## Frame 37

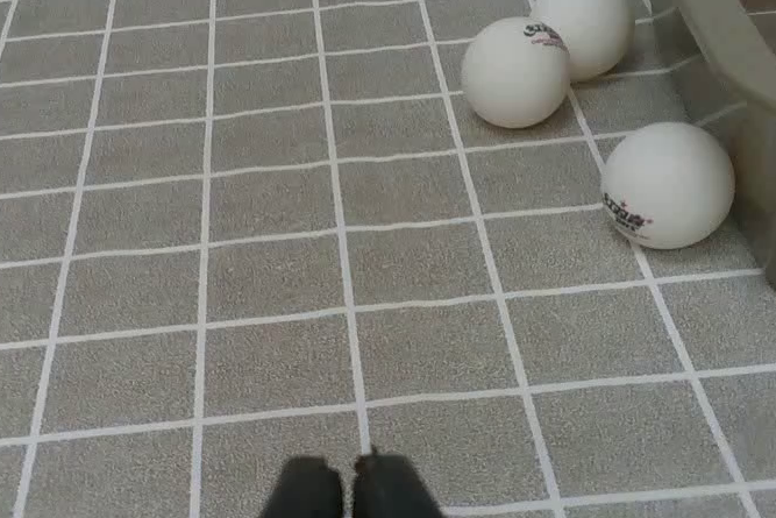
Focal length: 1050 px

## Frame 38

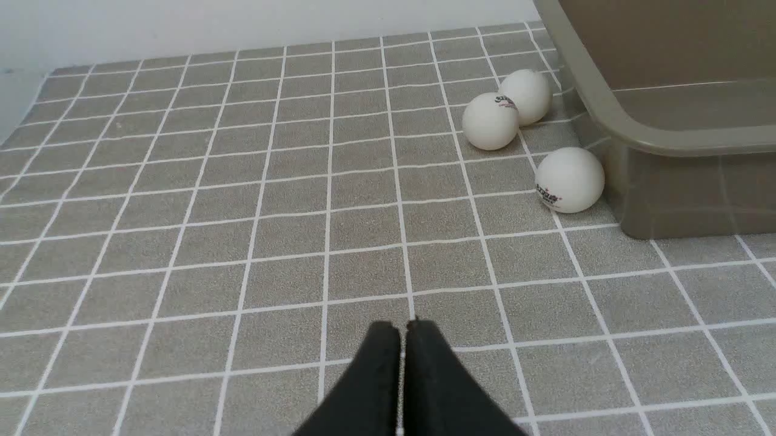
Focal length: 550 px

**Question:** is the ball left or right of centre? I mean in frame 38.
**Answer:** right

